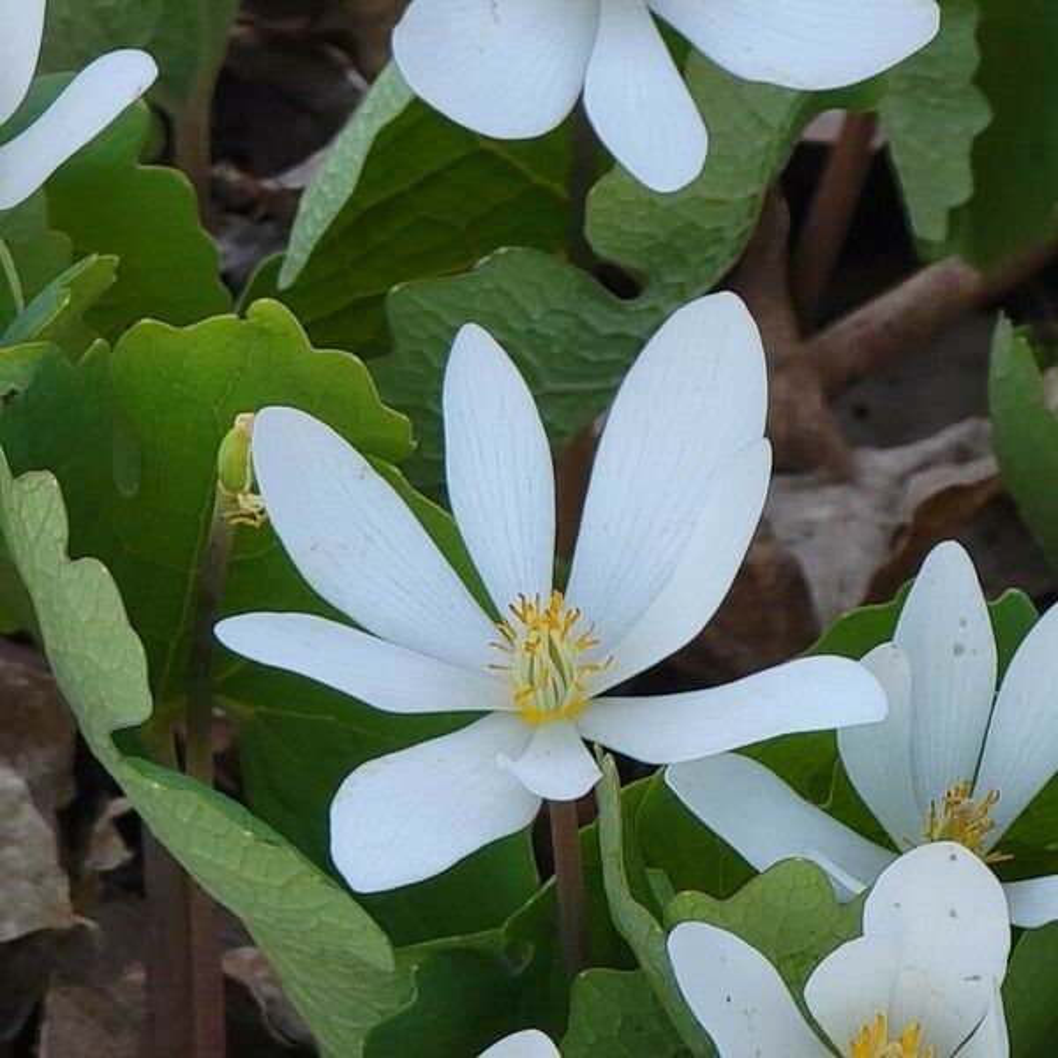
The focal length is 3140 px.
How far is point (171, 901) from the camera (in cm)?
23.5
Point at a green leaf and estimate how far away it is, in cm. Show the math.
Location: (573, 302)
Edge pixels: (411, 418), (824, 101)
Apparent size = sqrt((824 - 411)^2 + (418 - 101)^2) = 521 px
Physical size ≈ 4.3 cm
Depth = focal length * physical size / apparent size = 3140 * 4.3 / 521 = 25.9 cm
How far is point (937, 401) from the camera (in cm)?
34.9
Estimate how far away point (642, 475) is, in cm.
21.6
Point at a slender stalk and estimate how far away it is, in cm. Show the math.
Location: (205, 651)
Edge pixels: (194, 774), (219, 503)
Apparent size = sqrt((219 - 194)^2 + (774 - 503)^2) = 272 px
Physical size ≈ 1.9 cm
Depth = focal length * physical size / apparent size = 3140 * 1.9 / 272 = 21.9 cm
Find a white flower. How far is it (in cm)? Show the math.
Location: (540, 633)
Edge pixels: (334, 803), (762, 443)
Apparent size = sqrt((762 - 334)^2 + (803 - 443)^2) = 559 px
Physical size ≈ 3.7 cm
Depth = focal length * physical size / apparent size = 3140 * 3.7 / 559 = 20.8 cm
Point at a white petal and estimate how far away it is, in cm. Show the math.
Location: (665, 459)
Edge pixels: (602, 649), (736, 297)
Apparent size = sqrt((736 - 602)^2 + (649 - 297)^2) = 377 px
Physical size ≈ 2.6 cm
Depth = focal length * physical size / apparent size = 3140 * 2.6 / 377 = 21.7 cm
